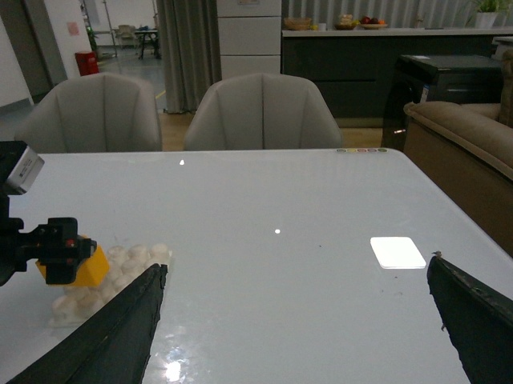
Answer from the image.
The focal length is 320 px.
Prompt: How far is the yellow block at (86, 268) from the end of the gripper fingers, in centimeters? A rough figure will do.
Response: 34 cm

